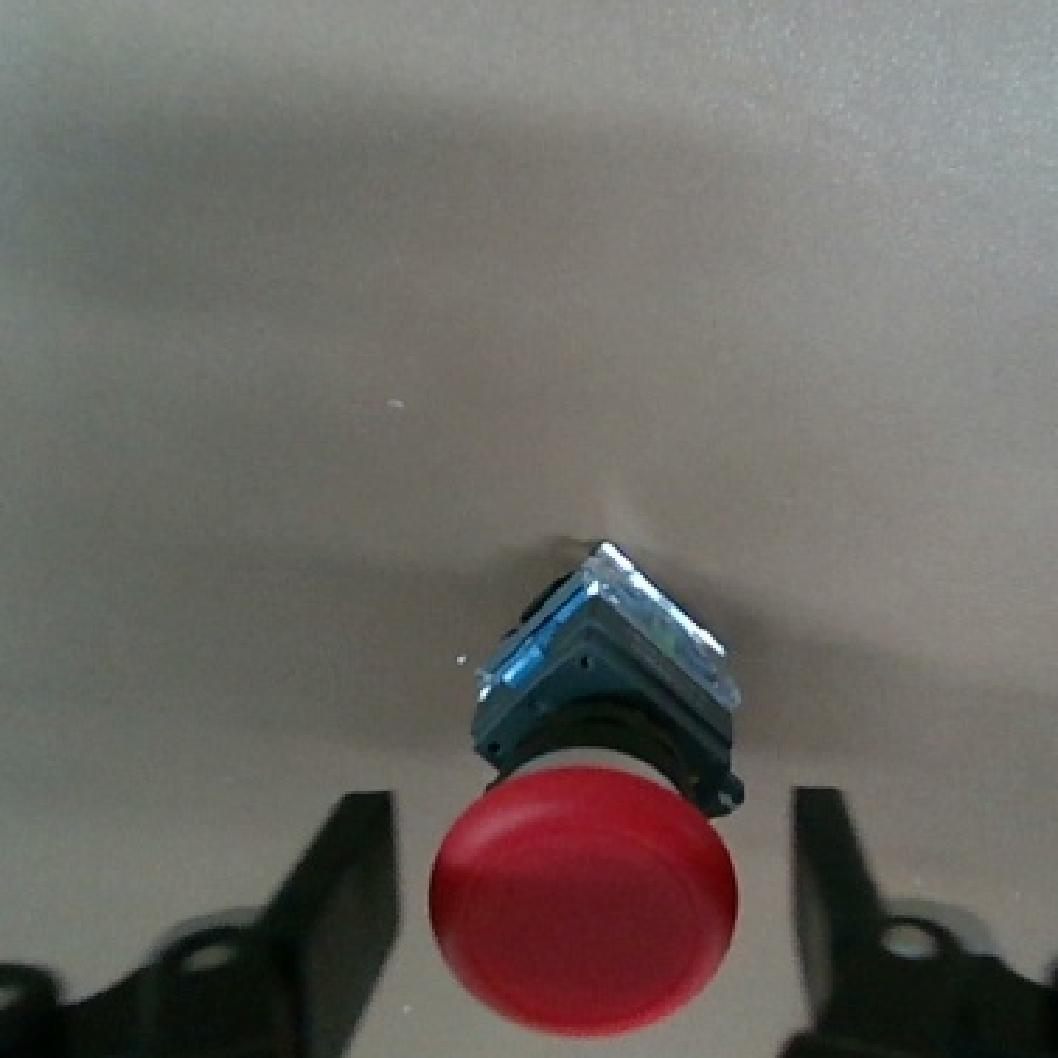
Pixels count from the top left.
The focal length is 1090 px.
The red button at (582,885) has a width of 0.04 metres.
